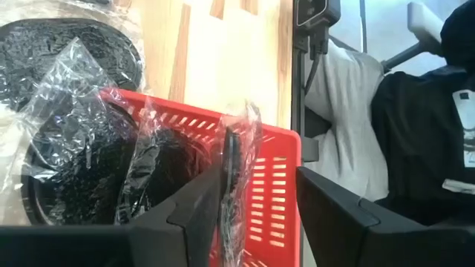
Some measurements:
Query: Relative to my fingertips, how far to the side is the red tray located at (271, 167)? Answer in cm. Tell me briefly.
Result: Around 1.9 cm to the right.
Query: How far must you still advance to be level with the red tray located at (271, 167)? Answer in cm. Tell me briefly.
Result: Still 10.0 cm.
Query: Can you confirm the wrapped packet located at (234, 178) lies to the right of the end effector?
Result: nope
